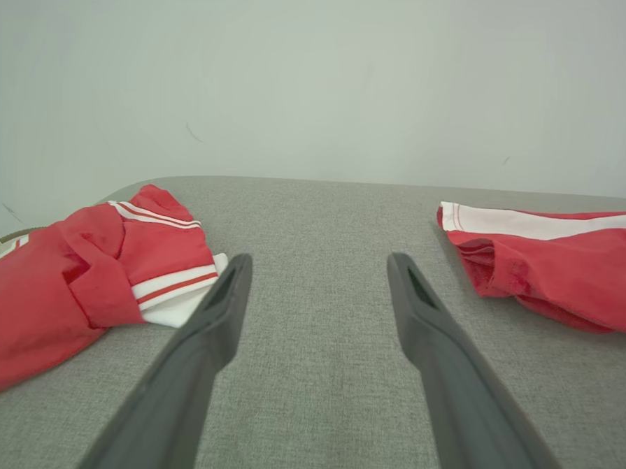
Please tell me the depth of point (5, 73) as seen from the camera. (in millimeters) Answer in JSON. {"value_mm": 571}
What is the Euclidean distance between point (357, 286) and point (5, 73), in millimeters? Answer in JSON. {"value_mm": 723}
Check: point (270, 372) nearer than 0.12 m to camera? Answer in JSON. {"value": false}
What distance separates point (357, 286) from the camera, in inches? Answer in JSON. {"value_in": 9.9}
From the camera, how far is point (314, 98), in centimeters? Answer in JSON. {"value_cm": 56.4}
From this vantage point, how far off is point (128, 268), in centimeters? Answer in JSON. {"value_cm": 22.7}
